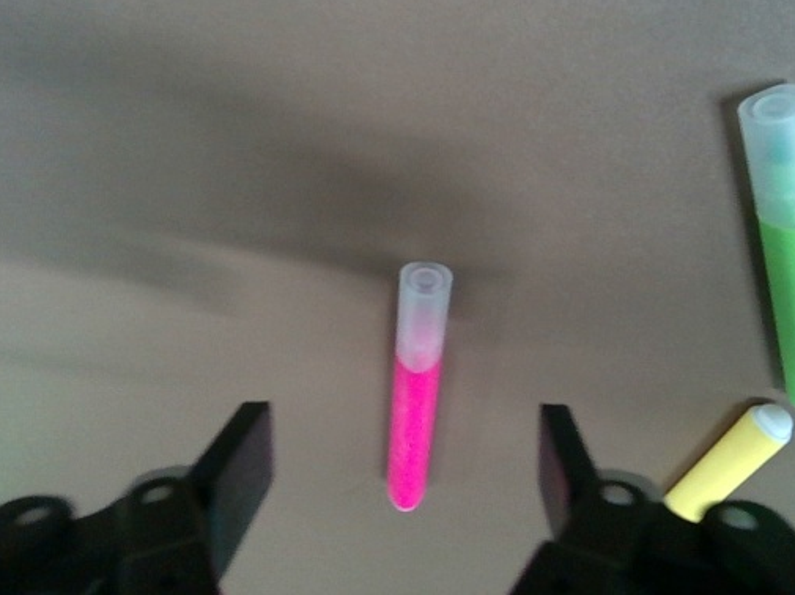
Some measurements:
- camera range to the pink marker: 22.0cm.
